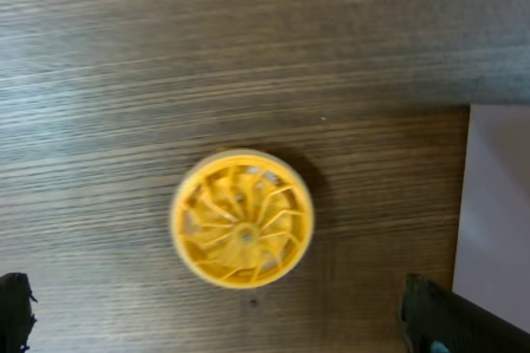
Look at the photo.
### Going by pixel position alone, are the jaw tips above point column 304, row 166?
No.

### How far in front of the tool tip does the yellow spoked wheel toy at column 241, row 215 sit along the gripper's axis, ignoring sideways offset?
About 44 mm along the axis.

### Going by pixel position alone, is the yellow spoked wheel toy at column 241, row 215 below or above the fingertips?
In the picture, the yellow spoked wheel toy at column 241, row 215 is above the fingertips.

